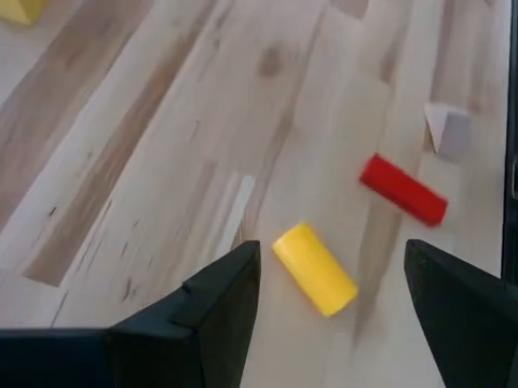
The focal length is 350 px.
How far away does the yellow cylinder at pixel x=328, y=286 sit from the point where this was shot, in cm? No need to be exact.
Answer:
The yellow cylinder at pixel x=328, y=286 appears at a camera distance of 23 centimeters.
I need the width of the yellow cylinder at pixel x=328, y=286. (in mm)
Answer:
The width of the yellow cylinder at pixel x=328, y=286 is 29 millimeters.
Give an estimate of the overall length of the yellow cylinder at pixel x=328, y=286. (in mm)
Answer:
End to end, the yellow cylinder at pixel x=328, y=286 spans about 60 millimeters.
